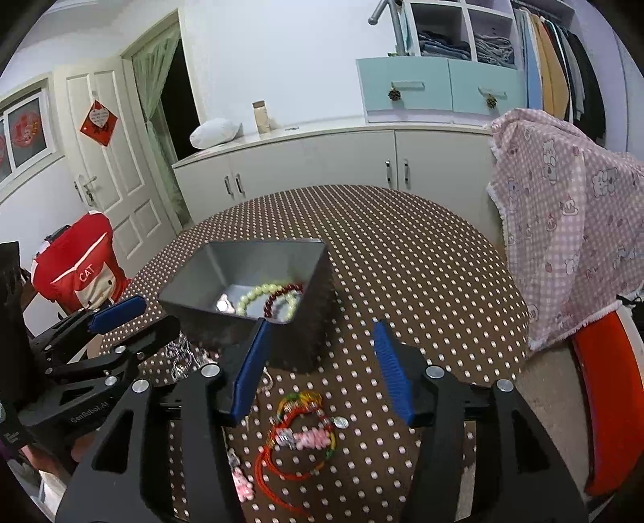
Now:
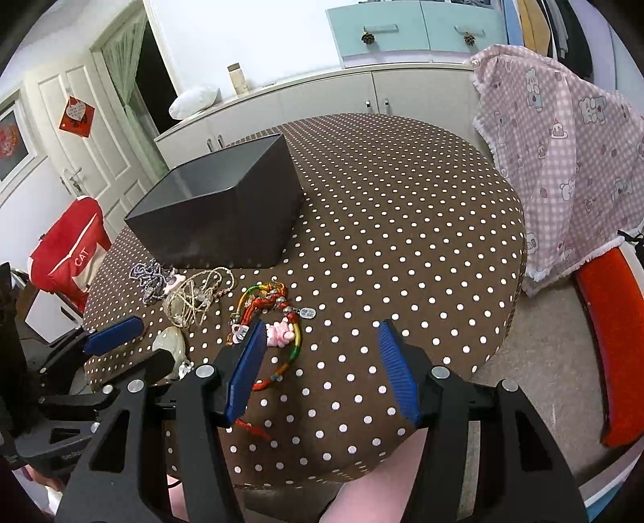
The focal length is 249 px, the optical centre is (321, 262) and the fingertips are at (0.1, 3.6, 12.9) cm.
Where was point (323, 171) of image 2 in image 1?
[350, 263]
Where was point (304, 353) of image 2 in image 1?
[338, 455]
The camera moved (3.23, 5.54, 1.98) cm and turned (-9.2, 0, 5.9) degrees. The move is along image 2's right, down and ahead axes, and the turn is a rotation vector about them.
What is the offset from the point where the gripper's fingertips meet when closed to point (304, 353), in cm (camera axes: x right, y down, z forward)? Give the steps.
In image 1: (338, 455)
Lens distortion: too large to triangulate
Estimated depth ≈ 12.7 cm
Right of the camera ≈ -0.9 cm
Down from the camera ≈ 4.8 cm
From the fingertips = (right, down, depth) - fingertips = (-0.9, 4.8, 12.7) - (0.1, 3.6, 12.9) = (-1.0, 1.2, -0.2) cm
Between the fingers? maybe
